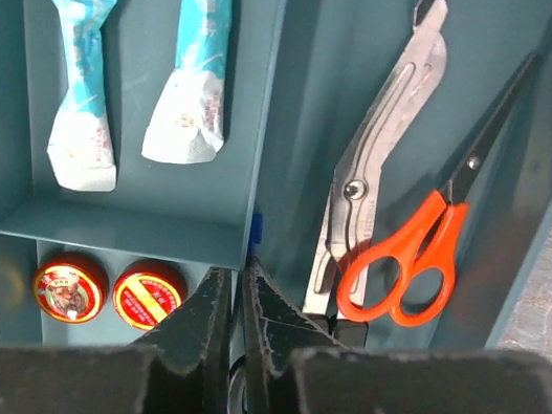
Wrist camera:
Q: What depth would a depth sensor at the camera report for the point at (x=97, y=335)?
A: 17.0 centimetres.
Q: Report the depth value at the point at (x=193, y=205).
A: 14.8 centimetres.
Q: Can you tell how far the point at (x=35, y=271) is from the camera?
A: 15.4 centimetres.
